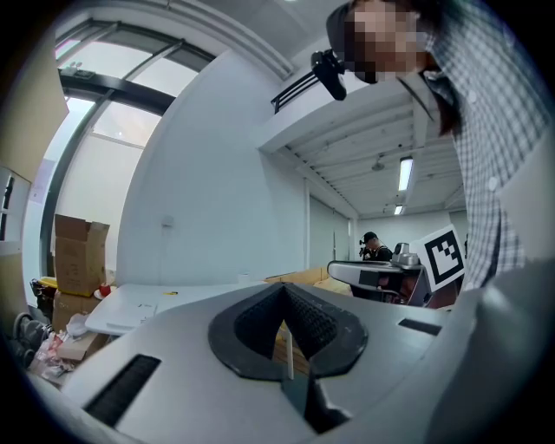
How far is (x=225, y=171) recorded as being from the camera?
1254 millimetres

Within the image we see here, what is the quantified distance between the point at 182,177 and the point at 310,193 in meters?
2.55

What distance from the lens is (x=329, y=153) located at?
1971 millimetres

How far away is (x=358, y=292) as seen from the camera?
16.8cm

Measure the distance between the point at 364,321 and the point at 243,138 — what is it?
1818 mm

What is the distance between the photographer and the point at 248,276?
93.5cm

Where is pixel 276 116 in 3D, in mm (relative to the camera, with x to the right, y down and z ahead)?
(-44, -1379, 1454)

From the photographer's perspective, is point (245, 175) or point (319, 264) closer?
point (245, 175)

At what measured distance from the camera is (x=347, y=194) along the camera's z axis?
3.36 meters

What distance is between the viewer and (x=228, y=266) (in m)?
1.18

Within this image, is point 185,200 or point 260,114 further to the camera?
point 260,114

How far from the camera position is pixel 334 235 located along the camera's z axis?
372.6 cm

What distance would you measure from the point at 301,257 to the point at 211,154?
74.74 inches

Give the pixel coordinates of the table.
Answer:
(146, 306)

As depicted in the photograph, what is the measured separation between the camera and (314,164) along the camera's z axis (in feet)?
7.50

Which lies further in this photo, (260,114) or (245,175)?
(260,114)

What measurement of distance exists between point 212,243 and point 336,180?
9.113ft

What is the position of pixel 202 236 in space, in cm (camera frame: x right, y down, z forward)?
(-67.5, 13.4, 104.6)
